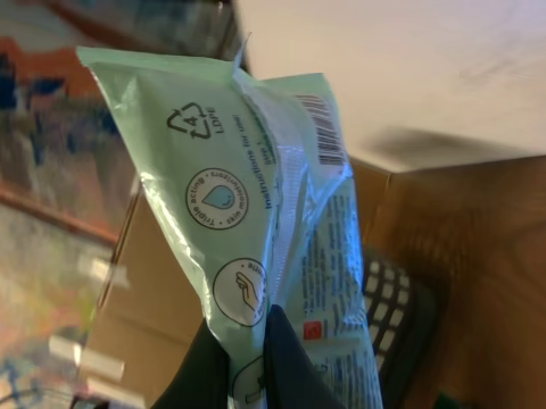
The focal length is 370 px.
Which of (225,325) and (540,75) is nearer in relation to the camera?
(225,325)

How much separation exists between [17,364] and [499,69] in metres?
1.307

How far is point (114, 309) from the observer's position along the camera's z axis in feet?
3.255

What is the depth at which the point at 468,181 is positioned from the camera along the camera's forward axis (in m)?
0.572

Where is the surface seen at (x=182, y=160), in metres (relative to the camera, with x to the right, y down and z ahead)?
(-0.021, -0.010, 0.084)

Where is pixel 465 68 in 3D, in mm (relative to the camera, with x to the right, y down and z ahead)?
(152, -108, 307)

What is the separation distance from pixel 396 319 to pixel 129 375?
83.2 centimetres

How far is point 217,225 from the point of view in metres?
0.082

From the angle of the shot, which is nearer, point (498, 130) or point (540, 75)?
point (540, 75)

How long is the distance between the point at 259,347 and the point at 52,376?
1.236 metres

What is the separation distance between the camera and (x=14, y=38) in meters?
0.924

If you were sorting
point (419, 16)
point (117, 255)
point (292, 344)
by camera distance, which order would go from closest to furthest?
point (292, 344) < point (419, 16) < point (117, 255)

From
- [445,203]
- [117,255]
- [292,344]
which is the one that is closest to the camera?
[292,344]

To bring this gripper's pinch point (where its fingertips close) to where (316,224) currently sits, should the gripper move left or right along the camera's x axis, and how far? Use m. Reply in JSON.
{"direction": "right", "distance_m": 0.024}

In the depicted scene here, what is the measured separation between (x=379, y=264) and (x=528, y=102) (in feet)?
0.902

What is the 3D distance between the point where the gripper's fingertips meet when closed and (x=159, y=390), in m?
1.085

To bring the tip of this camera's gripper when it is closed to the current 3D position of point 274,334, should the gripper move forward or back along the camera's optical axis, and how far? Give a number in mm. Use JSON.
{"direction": "back", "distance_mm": 19}

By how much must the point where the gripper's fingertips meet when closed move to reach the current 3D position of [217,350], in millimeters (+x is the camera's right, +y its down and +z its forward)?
(-1, -6, -25)

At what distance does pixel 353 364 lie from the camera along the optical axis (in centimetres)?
12.7

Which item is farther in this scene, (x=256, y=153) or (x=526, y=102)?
(x=526, y=102)

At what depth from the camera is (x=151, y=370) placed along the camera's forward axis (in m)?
1.007

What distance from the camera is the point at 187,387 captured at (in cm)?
5.7

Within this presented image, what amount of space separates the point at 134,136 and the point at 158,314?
1000 millimetres

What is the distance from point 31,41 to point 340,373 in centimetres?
115.7

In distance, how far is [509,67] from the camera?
0.933 ft

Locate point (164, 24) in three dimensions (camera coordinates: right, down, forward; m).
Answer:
(-0.279, -0.463, 0.917)

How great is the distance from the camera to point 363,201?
3.048 feet
